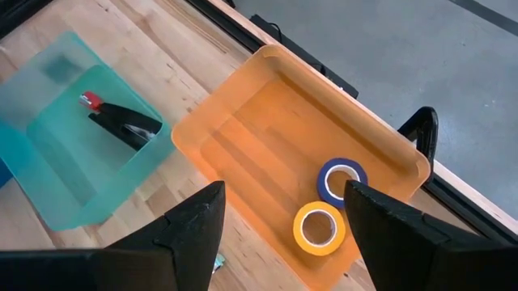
Query: Which ways, and how much each, should the gripper shift so its fingertips land on the yellow tape roll at (316, 207)?
Result: Shift 0.053 metres to the right, 0.125 metres down and 0.176 metres forward.
Query: Can you tell which is nearer the fingertips, the blue tape roll at (338, 164) or the orange tray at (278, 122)?
Result: The blue tape roll is the nearer one.
